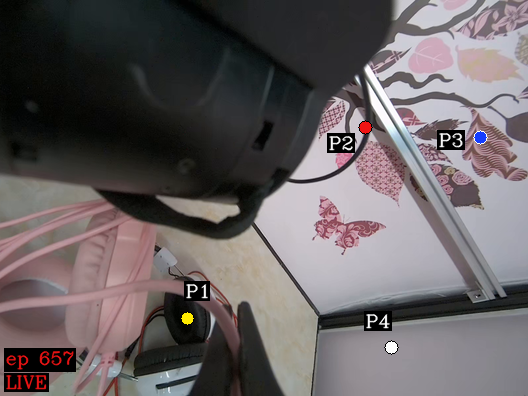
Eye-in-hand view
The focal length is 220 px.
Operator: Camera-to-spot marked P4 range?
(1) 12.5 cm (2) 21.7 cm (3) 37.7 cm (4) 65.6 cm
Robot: 4
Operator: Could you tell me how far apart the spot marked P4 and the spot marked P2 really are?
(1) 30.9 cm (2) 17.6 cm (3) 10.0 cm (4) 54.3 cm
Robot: 4
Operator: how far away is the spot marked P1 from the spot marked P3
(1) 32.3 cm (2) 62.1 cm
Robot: 2
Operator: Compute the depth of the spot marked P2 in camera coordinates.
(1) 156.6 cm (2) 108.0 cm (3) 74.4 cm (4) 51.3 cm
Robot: 4
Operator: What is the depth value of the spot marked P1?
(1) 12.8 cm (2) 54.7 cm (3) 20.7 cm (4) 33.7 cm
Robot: 4
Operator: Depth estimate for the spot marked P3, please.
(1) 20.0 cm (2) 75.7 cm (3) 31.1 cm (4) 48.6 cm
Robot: 4
